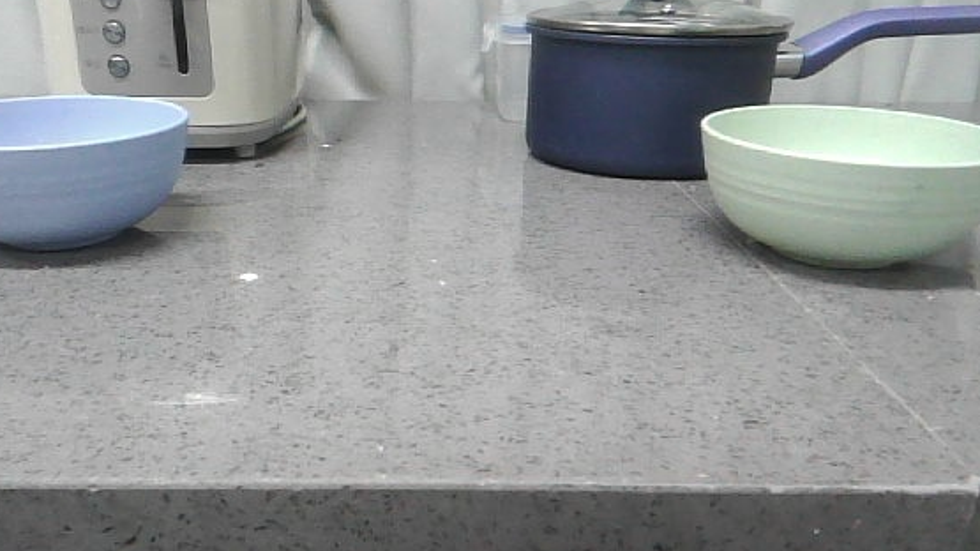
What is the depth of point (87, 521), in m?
0.25
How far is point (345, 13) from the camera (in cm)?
83.6
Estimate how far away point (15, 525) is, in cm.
24.9
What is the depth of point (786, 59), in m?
0.58
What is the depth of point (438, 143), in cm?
84.0
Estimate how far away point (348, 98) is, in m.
0.89
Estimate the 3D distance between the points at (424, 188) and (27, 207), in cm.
51.6
